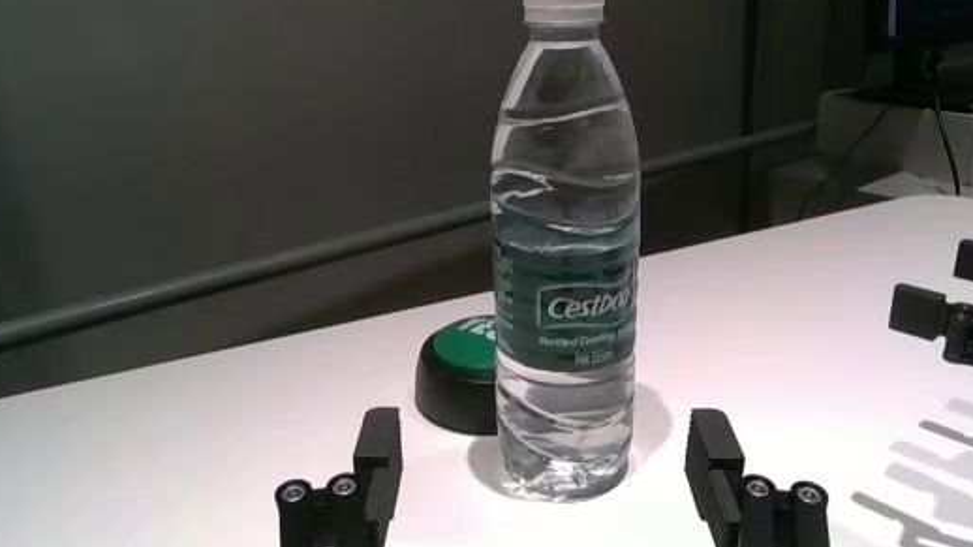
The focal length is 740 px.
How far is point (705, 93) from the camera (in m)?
1.320
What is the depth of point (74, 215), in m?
0.762
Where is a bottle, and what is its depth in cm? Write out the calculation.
Position in the image: (564, 147)
Edges: (494, 235), (637, 235)
Size in pixels = 637 - 494 = 143 px
True size ≈ 5.8 cm
Depth = focal length × true size / size in pixels = 740 × 5.8 / 143 = 30.0 cm
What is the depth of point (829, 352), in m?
0.448
